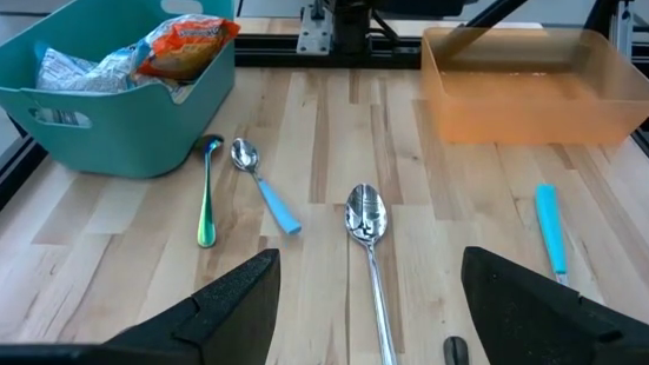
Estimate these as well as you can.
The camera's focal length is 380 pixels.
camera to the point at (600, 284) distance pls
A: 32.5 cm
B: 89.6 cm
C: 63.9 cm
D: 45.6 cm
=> A: 32.5 cm
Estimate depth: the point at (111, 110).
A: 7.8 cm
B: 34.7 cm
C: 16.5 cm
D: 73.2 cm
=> B: 34.7 cm
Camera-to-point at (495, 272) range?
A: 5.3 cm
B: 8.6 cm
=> B: 8.6 cm
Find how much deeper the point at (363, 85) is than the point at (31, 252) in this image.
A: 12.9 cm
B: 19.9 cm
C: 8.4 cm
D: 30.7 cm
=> B: 19.9 cm
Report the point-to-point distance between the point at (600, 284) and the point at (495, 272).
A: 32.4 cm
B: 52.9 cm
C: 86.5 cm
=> A: 32.4 cm
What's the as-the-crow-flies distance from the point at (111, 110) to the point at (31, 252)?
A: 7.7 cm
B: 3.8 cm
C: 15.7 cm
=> C: 15.7 cm
